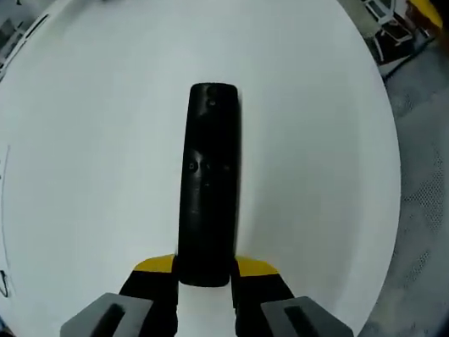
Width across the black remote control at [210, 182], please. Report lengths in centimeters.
Somewhere near 4.1 cm.
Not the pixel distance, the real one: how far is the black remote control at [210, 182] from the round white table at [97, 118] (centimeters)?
About 12.8 cm, straight-line.
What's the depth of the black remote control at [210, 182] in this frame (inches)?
4.8 in from the camera.
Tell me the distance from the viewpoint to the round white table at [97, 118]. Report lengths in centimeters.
That's 14.9 cm.
